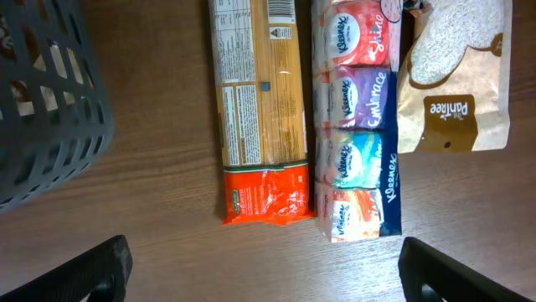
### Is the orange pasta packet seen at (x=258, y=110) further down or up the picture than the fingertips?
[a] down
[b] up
[b]

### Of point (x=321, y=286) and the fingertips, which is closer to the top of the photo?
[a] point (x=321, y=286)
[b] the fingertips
[b]

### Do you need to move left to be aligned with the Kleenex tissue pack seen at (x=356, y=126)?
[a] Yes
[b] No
[b]

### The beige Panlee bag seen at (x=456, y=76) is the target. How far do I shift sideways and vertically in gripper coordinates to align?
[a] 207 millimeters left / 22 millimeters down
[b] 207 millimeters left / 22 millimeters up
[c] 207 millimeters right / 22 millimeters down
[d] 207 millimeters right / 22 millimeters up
[d]

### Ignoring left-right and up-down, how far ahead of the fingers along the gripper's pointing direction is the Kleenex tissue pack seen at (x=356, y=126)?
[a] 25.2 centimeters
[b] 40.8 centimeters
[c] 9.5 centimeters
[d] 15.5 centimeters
[d]

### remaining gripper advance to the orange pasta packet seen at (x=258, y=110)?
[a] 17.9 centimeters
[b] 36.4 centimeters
[a]

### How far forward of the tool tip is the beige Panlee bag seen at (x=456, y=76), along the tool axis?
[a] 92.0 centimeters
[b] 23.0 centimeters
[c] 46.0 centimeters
[b]

